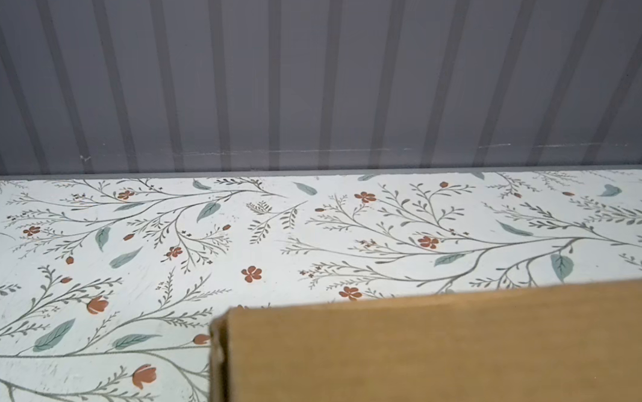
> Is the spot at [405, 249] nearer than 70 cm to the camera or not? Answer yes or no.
Yes
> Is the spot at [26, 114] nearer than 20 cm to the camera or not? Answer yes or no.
No
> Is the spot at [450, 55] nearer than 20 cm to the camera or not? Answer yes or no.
No
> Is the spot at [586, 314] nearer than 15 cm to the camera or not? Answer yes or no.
Yes
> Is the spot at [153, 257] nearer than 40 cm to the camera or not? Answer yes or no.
Yes
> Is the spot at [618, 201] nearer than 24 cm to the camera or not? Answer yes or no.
No
